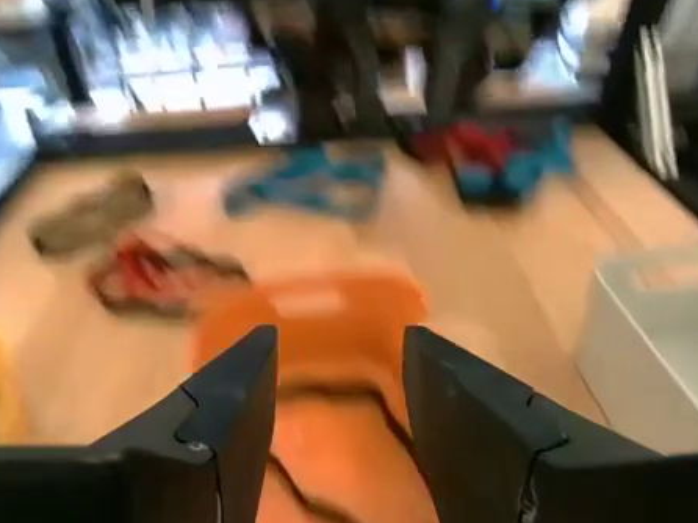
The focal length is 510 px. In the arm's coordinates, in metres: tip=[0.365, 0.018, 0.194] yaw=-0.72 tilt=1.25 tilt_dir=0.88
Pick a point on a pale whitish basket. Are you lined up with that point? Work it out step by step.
Pale whitish basket: pixel (687, 340)
Spot straight below the gripper: below the image
Error right in the image ≈ 0.257 m
Error up in the image ≈ 0.176 m
Image right, in the arm's axes = (cos(yaw), sin(yaw)) = (cos(-0.72), sin(-0.72)) = (0.752, -0.659)
Image up, in the arm's axes = (-sin(yaw), cos(yaw)) = (0.659, 0.752)
Move = error right * image right + error up * image up = 0.257 * (0.752, -0.659) + 0.176 * (0.659, 0.752) = (0.309, -0.037) m
Target = tip + move = (0.365, 0.018) + (0.309, -0.037) = (0.674, -0.019) m
Length of the move = sqrt(0.309^2 + (-0.037)^2) = 0.311 m
Lined up (within 0.02 m)? 0.311 >= 0.02, so no
